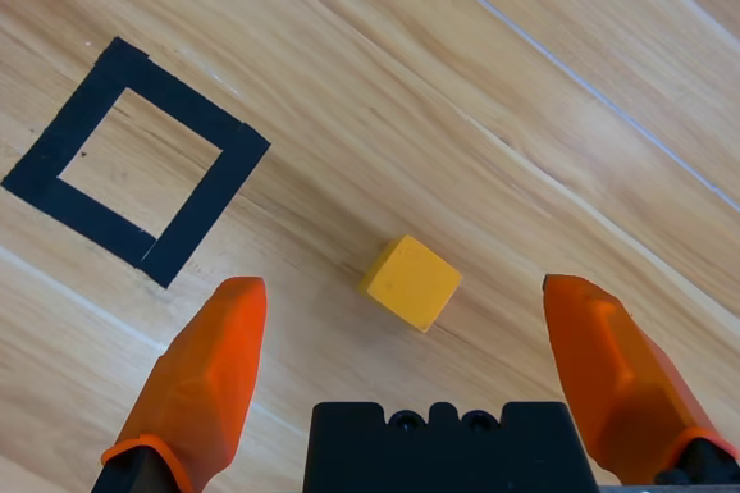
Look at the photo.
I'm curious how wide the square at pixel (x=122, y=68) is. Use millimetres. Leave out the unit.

100

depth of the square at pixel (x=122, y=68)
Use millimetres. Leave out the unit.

278

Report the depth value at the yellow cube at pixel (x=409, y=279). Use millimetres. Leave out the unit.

267

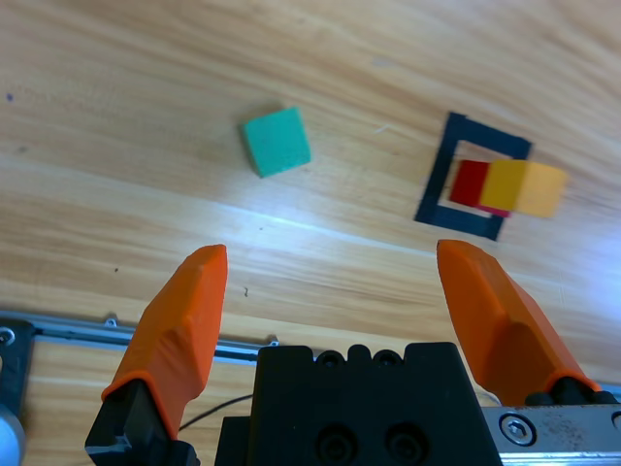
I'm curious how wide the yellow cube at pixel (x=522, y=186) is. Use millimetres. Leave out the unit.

38

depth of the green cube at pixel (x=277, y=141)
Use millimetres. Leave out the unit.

266

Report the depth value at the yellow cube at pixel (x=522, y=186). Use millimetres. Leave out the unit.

284

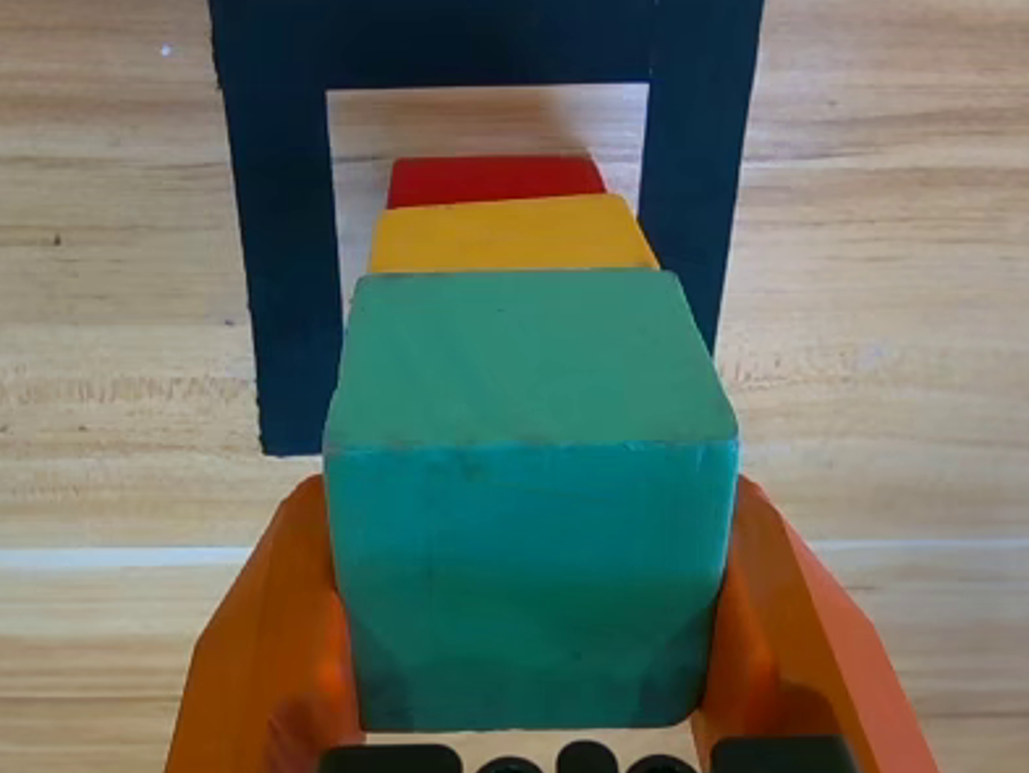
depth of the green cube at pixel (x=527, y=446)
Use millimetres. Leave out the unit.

98

